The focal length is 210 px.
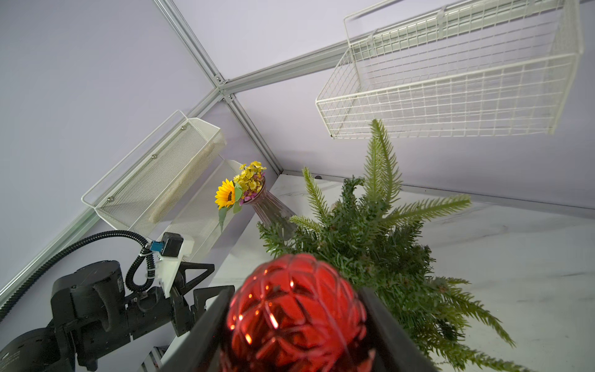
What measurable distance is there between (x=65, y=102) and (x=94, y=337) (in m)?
0.462

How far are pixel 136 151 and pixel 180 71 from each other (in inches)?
10.02

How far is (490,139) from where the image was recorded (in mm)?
419

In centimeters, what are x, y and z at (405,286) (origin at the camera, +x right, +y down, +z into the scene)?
(9.8, 8.4, 18.1)

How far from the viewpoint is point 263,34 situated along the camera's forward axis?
19.57 inches

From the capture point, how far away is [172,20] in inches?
22.87

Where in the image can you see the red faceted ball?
(296, 315)

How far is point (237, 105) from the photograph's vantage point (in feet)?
2.478

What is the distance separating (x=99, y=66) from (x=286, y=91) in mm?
455

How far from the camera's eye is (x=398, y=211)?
0.727ft

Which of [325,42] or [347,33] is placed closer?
[347,33]

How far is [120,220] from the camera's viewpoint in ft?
1.737

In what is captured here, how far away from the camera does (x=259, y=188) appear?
57.2 centimetres

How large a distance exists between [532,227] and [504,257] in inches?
3.33

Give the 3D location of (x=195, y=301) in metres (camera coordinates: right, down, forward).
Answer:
(-0.166, 0.185, 0.350)

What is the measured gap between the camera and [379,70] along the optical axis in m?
0.416

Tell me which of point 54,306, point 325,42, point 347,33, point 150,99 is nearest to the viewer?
point 54,306

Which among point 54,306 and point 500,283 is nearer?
point 54,306
